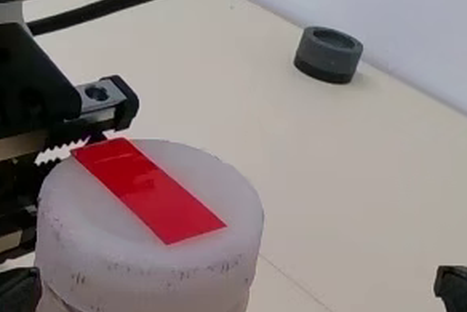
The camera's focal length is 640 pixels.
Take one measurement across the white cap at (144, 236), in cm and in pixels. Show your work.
Physical span: about 3.9 cm
Edges: (38, 232), (259, 241)
Span in pixels = sqrt((259 - 38)^2 + (241 - 232)^2) = 221 px
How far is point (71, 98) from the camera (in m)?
0.146
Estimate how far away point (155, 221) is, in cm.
10.9
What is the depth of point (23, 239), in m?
0.170
